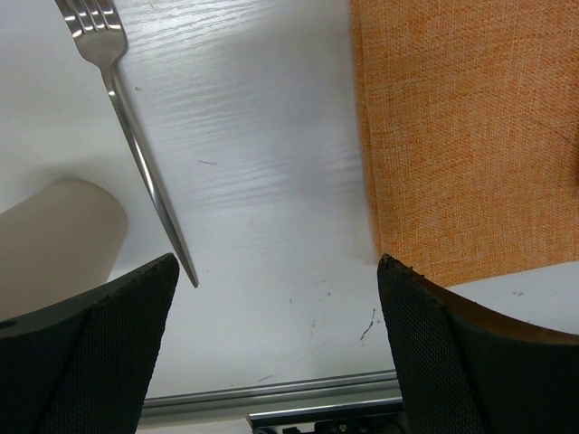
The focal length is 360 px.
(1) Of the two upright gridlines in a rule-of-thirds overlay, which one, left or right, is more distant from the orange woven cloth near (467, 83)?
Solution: left
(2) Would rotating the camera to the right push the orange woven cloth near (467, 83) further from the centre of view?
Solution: no
